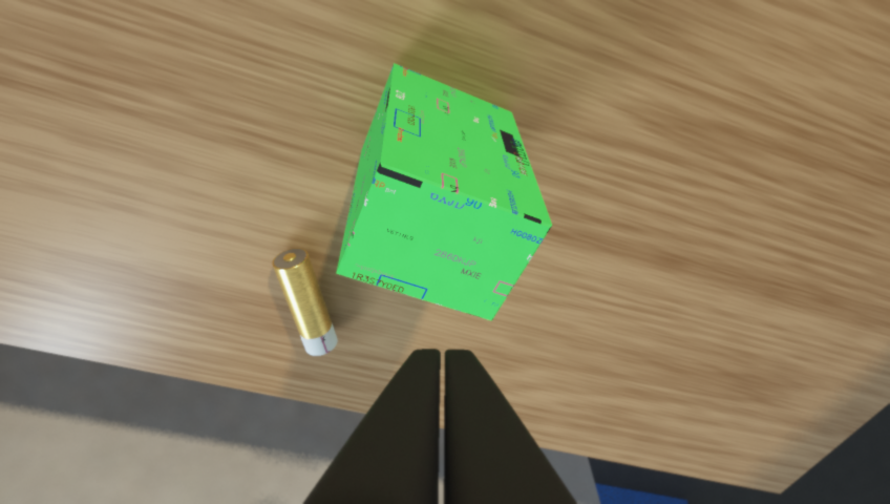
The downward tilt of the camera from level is 55°.
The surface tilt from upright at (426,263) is 90°.
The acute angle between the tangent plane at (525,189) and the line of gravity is 0°.
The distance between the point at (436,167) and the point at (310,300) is 16.5 cm.
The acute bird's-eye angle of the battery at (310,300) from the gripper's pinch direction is 82°.
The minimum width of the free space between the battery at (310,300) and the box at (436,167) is 7.1 cm.
